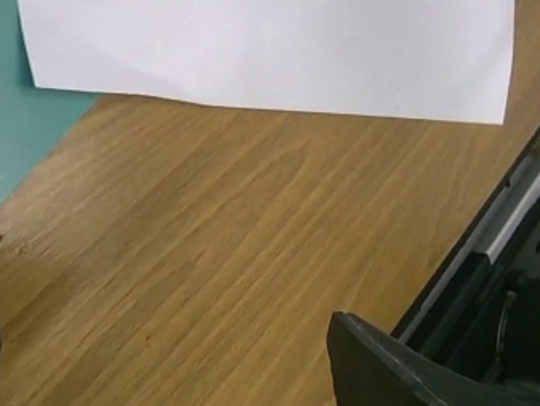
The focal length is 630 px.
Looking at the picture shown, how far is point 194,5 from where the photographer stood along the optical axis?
20.9 cm

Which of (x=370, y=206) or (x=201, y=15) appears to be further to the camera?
(x=370, y=206)

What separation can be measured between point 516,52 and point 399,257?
0.156 m

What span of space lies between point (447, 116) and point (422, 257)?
73 mm

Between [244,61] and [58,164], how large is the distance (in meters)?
0.082

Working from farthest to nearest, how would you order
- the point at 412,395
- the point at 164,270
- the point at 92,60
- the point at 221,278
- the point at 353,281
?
the point at 353,281 → the point at 221,278 → the point at 164,270 → the point at 92,60 → the point at 412,395

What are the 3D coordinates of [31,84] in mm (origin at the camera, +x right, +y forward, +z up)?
(-65, 167, 33)

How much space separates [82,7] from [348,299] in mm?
173

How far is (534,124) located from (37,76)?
337mm

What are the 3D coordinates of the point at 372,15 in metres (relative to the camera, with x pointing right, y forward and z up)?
(0.043, 0.283, 0.080)

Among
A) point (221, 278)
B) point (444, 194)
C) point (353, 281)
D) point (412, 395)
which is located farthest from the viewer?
point (444, 194)

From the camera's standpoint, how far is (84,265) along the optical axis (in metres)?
0.185

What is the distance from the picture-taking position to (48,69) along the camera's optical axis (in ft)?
0.559

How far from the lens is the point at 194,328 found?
0.220 metres

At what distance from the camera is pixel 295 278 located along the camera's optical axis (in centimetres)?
25.9

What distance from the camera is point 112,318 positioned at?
0.194 meters

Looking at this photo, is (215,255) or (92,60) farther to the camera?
(215,255)

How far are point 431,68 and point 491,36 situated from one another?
0.209 feet

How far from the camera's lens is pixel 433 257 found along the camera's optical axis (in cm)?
34.0

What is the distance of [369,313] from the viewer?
300 mm

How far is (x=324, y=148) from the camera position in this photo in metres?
0.265

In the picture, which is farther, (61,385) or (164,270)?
(164,270)

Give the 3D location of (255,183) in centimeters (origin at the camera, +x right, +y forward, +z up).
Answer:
(-0.6, 23.7, 0.7)
